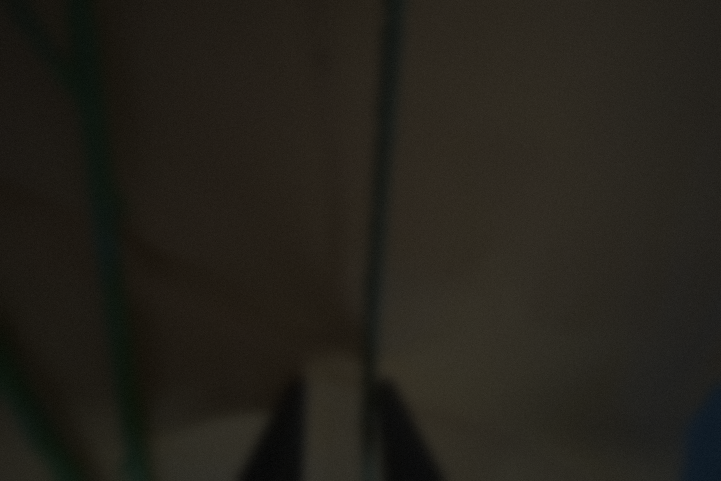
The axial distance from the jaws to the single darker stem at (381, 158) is 1.0 inches.
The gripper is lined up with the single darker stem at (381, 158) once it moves 0.6 inches right and 2.7 inches up.
